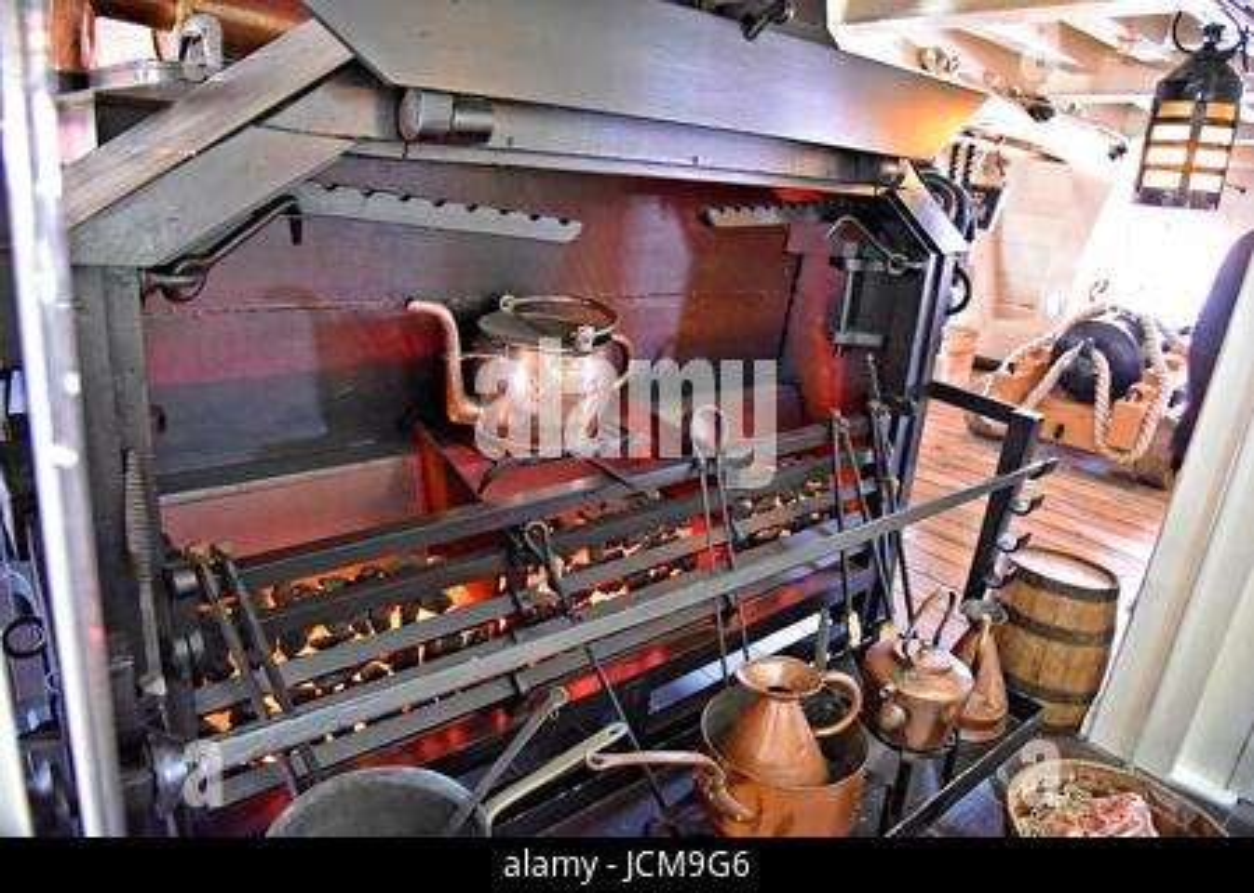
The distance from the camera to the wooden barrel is 2.34 m.
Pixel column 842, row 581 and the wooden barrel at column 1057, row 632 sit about 0.48 m from each other.
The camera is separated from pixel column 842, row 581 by 2.56 m.
